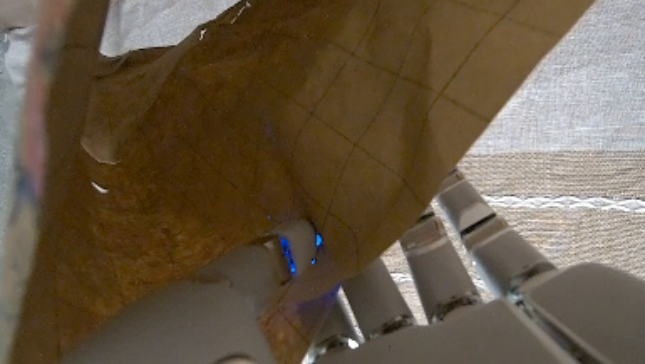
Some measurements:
Given point (511, 153) and point (113, 15), the farther one from the lens is point (113, 15).
Given point (536, 228) and point (205, 10), the farther one from the lens is point (205, 10).
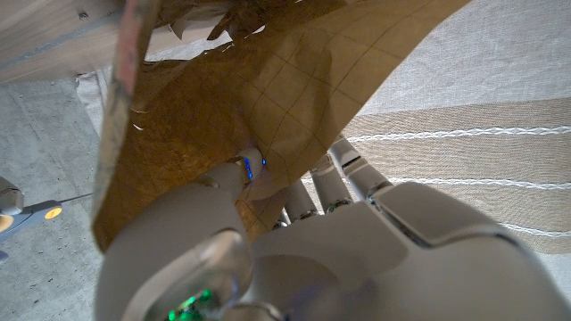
Given point (494, 186) and point (72, 237), the farther one from the lens is point (72, 237).
Given point (426, 61) and point (334, 81), the farther one from the lens is point (426, 61).
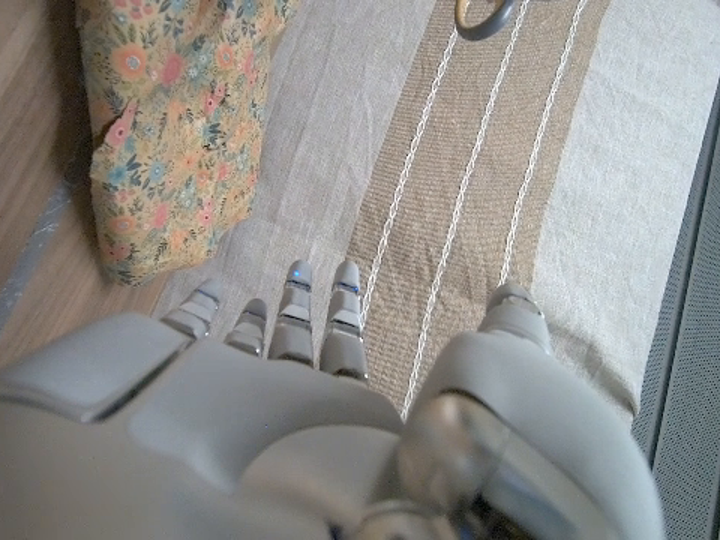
Given point (246, 291) and point (690, 117), the farther one from the lens is point (690, 117).
